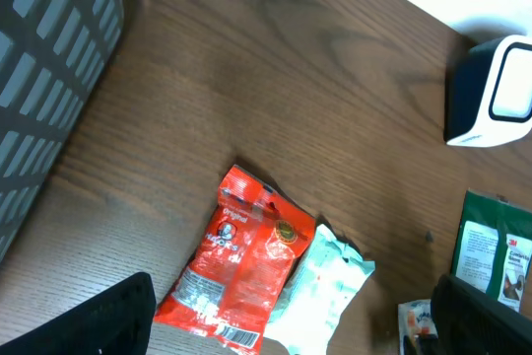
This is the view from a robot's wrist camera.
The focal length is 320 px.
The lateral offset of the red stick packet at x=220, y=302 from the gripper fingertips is 6.5 centimeters to the left.
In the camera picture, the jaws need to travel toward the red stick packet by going down.
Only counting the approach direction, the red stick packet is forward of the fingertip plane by 14.5 centimeters.
